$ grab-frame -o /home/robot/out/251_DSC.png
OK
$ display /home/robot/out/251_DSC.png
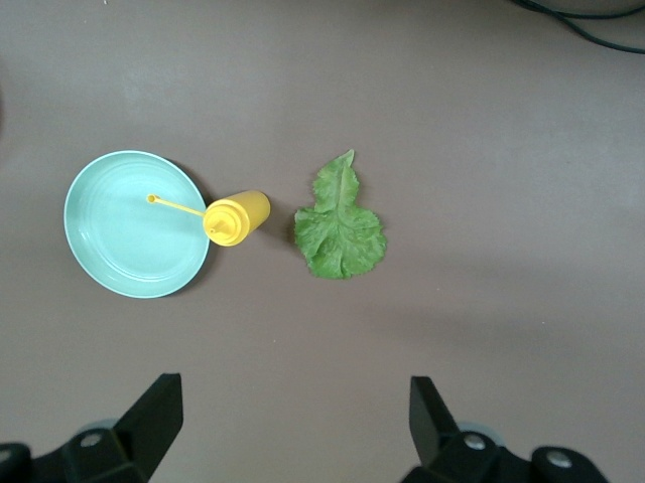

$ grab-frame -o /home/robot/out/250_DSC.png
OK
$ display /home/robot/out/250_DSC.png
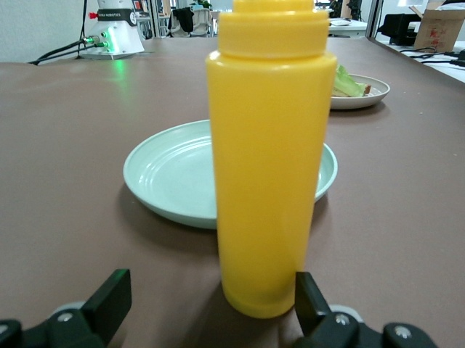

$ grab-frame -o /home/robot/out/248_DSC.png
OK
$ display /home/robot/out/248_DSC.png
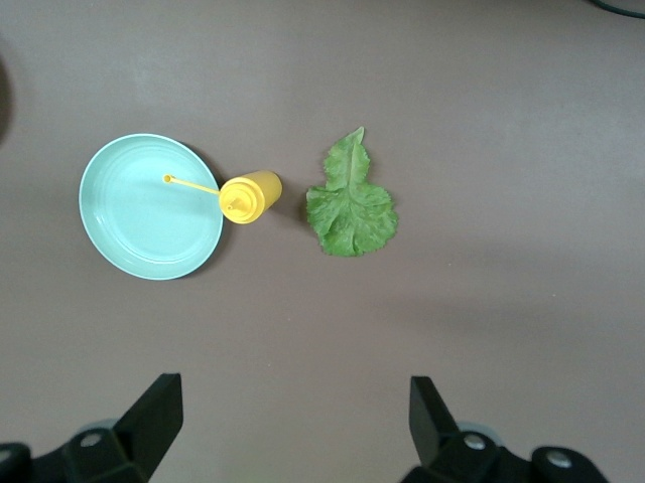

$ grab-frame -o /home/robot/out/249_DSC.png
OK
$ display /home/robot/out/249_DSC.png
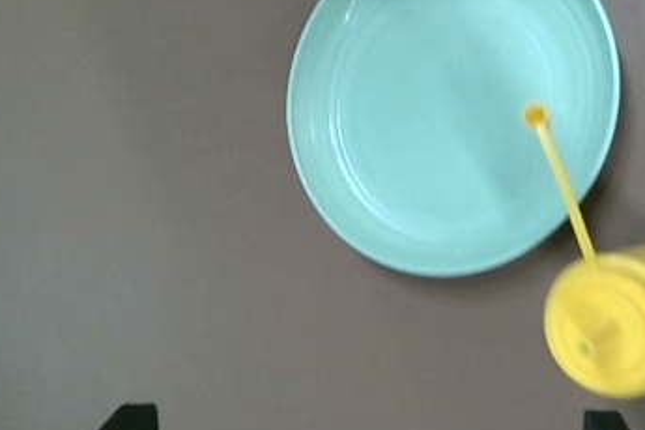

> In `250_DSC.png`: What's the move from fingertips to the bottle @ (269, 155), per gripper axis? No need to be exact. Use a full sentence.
To land the fingertips on the bottle @ (269, 155), translate the gripper 0.02 m to the right, 0.07 m up and 0.05 m back.
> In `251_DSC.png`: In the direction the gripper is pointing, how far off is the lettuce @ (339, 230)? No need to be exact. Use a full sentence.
Measured along the approach axis, the fingertips are short of the lettuce @ (339, 230) by 0.36 m.
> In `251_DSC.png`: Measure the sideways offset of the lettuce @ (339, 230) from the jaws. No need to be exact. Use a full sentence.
Measured left/right from the fingertips, the lettuce @ (339, 230) sits 0.03 m to the right.
